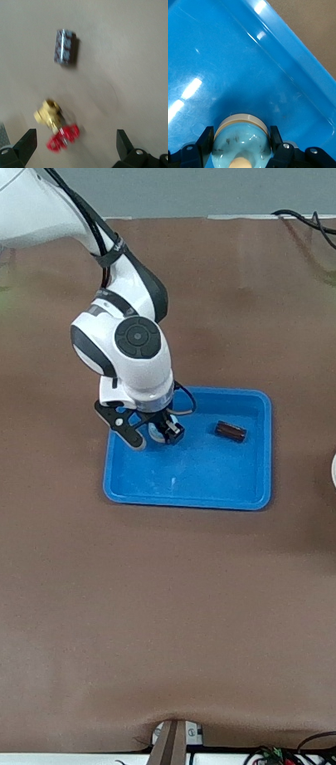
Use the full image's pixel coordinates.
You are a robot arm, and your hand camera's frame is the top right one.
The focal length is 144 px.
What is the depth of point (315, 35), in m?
0.147
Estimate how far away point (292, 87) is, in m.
0.151
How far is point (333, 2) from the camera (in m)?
0.142
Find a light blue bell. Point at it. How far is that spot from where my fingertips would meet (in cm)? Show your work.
Where the fingertips would meet: at (241, 131), depth ≈ 16.4 cm
Light blue bell: at (242, 144), depth ≈ 12.7 cm
Ahead = object depth − fingertip depth = 12.7 − 16.4 = -3.7 cm
Right of the fingertips ≈ 0.3 cm
Down from the fingertips ≈ -0.2 cm
Total distance = √(ahead² + right² + down²) = √((-3.7)² + 0.3² + (-0.2)²) = 3.7 cm
